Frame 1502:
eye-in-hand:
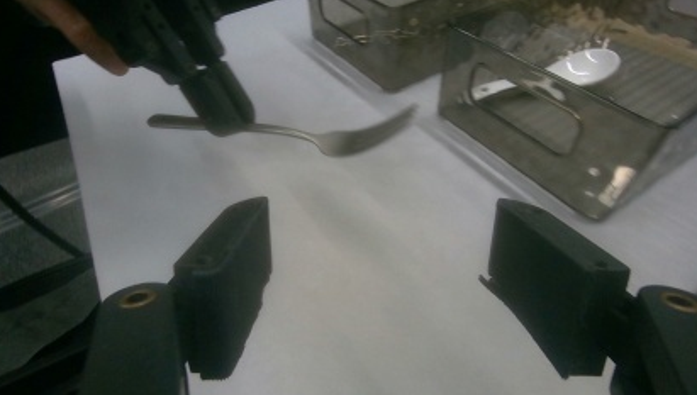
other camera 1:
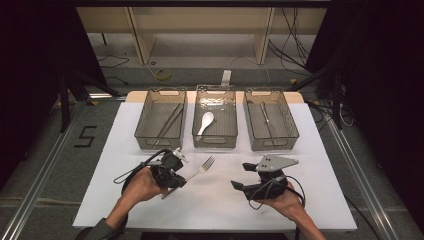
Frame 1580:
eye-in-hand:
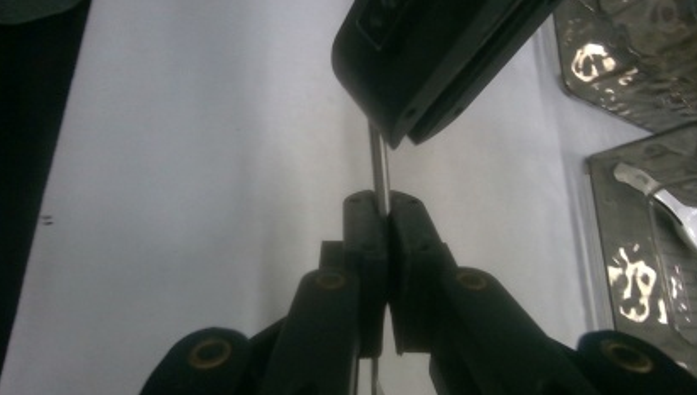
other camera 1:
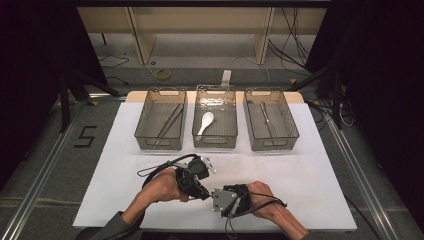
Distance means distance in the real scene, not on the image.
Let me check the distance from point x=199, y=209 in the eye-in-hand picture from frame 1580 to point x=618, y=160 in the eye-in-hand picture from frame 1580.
23.9 cm
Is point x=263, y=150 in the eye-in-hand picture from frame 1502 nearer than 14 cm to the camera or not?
no
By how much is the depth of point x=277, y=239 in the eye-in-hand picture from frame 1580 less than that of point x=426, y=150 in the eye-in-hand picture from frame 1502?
15.2 cm
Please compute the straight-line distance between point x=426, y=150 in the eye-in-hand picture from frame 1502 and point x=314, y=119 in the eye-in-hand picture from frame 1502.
10.0 cm
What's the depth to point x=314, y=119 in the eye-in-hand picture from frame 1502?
31.7 cm
